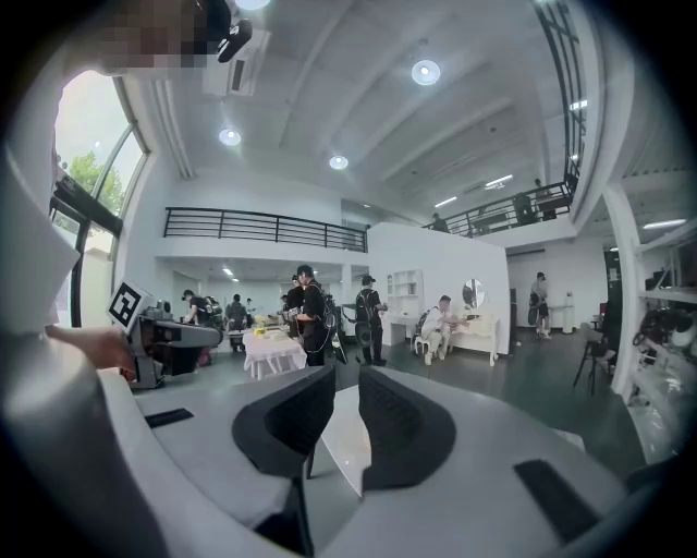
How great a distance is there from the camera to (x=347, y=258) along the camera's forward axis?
493.5 centimetres

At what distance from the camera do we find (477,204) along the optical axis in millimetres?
5437

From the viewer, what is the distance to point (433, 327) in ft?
9.776

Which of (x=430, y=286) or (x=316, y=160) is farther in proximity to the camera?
(x=316, y=160)

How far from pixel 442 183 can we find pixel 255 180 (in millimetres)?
6756

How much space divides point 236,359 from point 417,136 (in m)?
7.530

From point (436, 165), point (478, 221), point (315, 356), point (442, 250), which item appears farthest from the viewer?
point (436, 165)

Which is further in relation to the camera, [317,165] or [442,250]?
[317,165]

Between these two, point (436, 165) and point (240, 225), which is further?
point (436, 165)

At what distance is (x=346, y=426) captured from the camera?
588mm

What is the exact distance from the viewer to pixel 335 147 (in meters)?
4.289

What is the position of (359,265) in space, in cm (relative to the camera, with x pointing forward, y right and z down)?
(516.4, 37.7, -53.2)

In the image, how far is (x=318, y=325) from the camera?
1945 millimetres

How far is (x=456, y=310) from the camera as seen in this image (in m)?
3.045

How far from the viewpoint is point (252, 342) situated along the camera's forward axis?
1.820m

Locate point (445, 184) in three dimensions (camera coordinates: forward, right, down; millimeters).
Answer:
(5516, 3975, -3959)

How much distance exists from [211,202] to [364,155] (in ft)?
15.677

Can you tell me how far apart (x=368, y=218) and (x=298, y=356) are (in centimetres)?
654.9

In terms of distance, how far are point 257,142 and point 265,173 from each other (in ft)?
3.442

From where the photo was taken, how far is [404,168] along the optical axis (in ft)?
16.673

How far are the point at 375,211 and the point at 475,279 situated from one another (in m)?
5.211

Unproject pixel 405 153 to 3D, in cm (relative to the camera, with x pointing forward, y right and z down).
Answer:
(443.5, 190.0, -425.8)

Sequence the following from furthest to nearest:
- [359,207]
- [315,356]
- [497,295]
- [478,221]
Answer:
1. [359,207]
2. [478,221]
3. [497,295]
4. [315,356]
